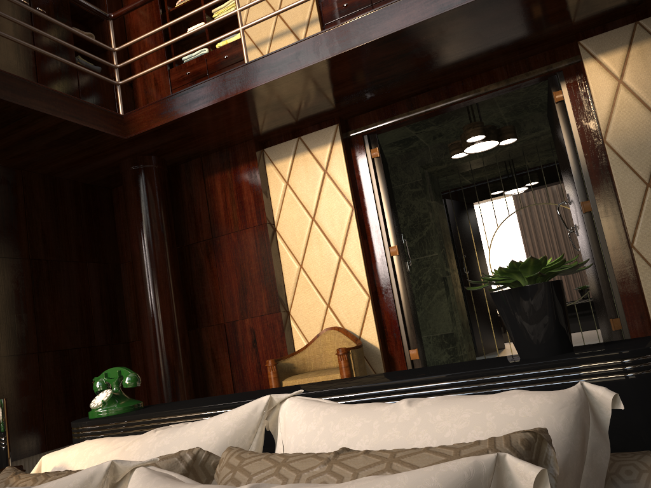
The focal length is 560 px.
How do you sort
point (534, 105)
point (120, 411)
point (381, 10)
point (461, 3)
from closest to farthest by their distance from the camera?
point (120, 411), point (461, 3), point (381, 10), point (534, 105)

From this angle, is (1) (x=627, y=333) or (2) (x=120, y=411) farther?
(1) (x=627, y=333)

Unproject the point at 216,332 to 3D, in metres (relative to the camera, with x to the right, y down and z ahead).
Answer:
(-0.76, 0.62, 3.94)

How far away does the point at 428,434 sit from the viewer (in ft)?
2.78

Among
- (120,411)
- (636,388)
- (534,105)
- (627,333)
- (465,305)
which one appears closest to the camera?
(636,388)

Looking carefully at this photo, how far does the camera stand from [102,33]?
4.62 m

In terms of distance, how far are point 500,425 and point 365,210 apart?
300 centimetres

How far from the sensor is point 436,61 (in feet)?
10.6

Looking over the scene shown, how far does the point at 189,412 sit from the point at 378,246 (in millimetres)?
2458

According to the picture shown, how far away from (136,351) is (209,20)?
265cm

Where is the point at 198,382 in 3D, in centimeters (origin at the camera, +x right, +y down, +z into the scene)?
(-89, 98, 398)

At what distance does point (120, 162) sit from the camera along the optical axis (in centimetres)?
394

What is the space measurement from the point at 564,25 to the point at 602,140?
66 cm

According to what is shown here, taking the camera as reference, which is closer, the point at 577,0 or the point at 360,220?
the point at 577,0

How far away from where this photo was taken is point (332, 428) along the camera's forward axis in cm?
95

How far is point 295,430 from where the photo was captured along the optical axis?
101 centimetres

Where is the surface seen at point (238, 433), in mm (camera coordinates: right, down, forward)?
(-168, 365, 1084)

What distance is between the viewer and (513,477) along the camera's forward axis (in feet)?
1.85

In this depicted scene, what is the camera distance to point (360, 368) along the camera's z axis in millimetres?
3157

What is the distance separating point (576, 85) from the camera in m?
3.27

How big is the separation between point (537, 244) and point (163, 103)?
336 centimetres

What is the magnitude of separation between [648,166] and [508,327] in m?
2.28

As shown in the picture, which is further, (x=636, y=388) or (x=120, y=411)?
(x=120, y=411)
